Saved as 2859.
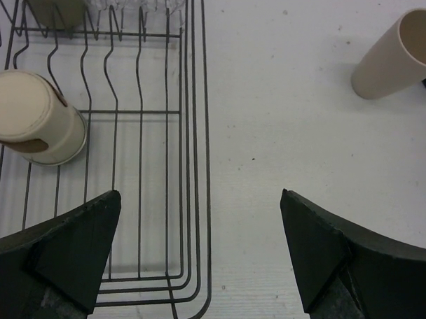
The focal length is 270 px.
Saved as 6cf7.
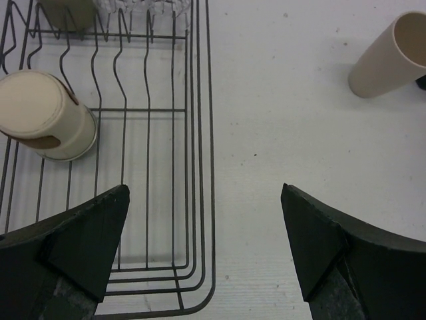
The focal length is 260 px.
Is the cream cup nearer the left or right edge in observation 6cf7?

left

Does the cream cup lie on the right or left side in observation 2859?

left

